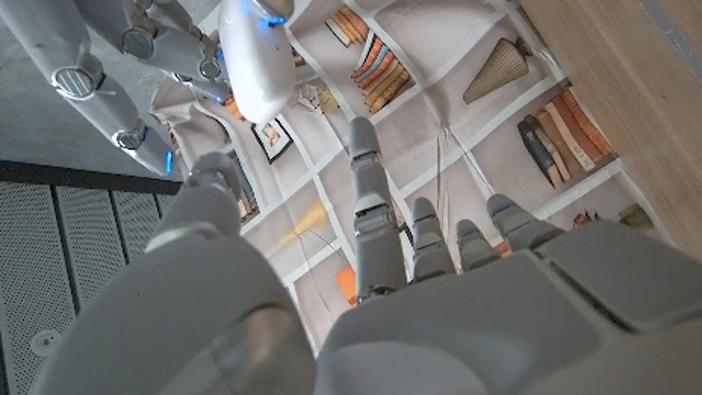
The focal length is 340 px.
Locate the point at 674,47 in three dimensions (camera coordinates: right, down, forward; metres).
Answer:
(0.302, -0.129, 0.289)

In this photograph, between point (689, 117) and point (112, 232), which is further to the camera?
point (112, 232)

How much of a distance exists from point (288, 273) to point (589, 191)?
59.5 cm

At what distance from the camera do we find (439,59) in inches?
25.73

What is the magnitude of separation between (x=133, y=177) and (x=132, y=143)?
167.3cm

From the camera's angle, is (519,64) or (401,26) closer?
(519,64)

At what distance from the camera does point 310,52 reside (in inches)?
30.98

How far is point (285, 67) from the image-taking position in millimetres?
161

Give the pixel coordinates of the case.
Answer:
(256, 53)

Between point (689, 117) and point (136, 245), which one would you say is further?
point (136, 245)

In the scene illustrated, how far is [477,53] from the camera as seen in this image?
2.012 feet

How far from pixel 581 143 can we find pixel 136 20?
23.99 inches

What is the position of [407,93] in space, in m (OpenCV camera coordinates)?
(0.116, -0.193, 0.664)

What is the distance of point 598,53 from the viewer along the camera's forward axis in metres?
0.417

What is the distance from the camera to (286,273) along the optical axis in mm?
754

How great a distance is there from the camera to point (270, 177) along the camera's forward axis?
80.9 cm

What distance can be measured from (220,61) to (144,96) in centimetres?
124.2

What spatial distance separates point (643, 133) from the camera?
405mm
